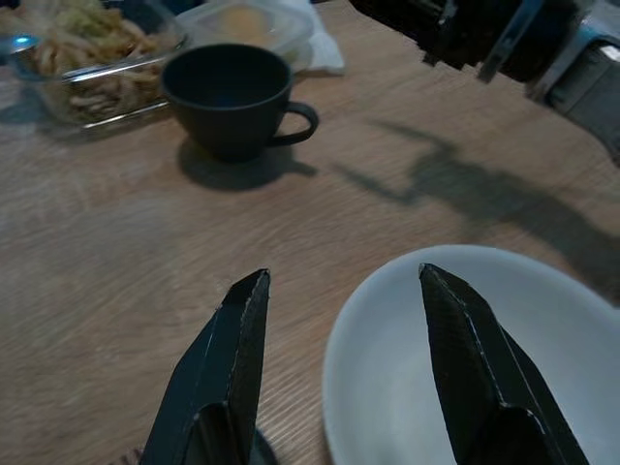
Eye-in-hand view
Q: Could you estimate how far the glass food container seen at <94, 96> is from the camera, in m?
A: 0.333 m.
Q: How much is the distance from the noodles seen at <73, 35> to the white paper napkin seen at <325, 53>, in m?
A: That's roughly 0.248 m.
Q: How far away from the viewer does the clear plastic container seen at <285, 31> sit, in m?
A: It's roughly 0.410 m from the lens.
